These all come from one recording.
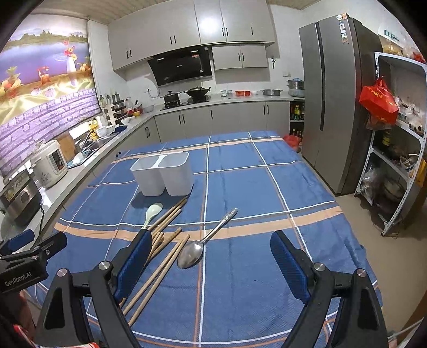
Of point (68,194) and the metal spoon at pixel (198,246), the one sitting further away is point (68,194).
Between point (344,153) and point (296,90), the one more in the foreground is point (344,153).
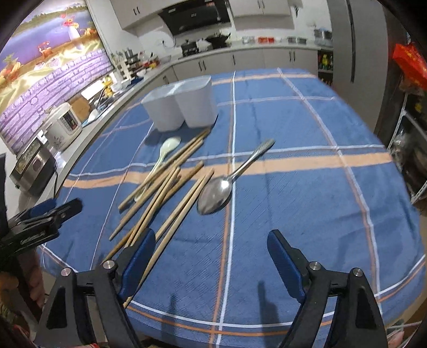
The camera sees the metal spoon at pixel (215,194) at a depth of 0.21 meters.
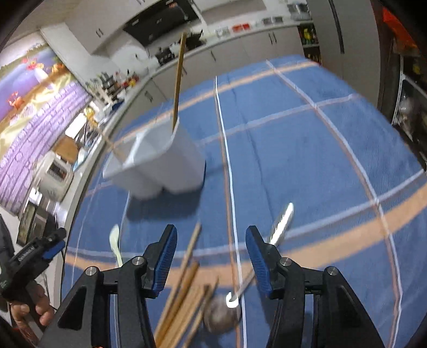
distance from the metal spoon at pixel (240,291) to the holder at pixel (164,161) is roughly 0.17 meters
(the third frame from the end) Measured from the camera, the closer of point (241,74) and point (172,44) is point (172,44).
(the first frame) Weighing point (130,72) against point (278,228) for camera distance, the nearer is point (278,228).
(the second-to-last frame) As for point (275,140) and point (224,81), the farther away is point (224,81).
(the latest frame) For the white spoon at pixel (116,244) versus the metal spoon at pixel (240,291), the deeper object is the white spoon.
